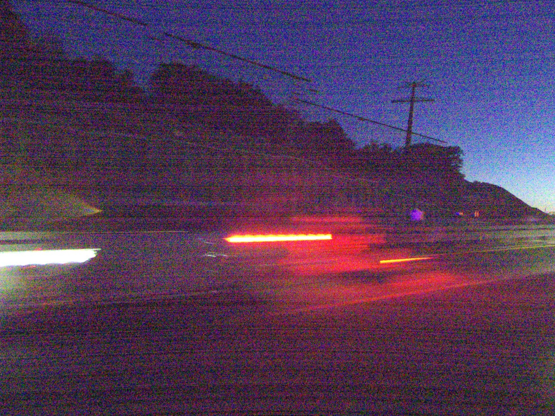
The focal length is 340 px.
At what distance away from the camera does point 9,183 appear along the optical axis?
40.4 metres

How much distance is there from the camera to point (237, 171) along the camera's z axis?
185 ft

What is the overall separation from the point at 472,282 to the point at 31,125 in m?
50.3

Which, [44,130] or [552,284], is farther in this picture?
[44,130]

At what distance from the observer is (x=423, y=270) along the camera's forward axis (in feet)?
25.2

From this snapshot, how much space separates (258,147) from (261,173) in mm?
20616

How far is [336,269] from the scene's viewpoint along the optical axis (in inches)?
246

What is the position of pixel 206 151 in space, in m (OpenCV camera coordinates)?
(-11.05, -8.55, 54.03)

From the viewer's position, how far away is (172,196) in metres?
50.4

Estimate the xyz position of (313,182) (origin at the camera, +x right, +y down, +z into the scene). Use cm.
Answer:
(674, -456, 6466)

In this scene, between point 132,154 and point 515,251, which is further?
point 132,154

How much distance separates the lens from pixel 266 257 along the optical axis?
5.49 m

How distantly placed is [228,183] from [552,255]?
4711 cm

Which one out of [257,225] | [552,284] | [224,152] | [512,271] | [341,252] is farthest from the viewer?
[224,152]

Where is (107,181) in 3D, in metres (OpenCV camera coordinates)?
(-22.39, -3.30, 45.68)

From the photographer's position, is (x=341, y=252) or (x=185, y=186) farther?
(x=185, y=186)

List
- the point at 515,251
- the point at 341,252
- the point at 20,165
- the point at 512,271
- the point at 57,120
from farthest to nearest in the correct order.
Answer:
the point at 57,120 → the point at 20,165 → the point at 515,251 → the point at 512,271 → the point at 341,252

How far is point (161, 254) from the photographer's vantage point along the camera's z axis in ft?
15.5

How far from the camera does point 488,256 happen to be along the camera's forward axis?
1148cm

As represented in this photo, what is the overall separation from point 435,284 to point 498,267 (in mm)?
3644

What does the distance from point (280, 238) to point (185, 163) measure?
48276mm

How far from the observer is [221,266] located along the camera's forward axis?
519 cm

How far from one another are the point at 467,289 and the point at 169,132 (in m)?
60.5
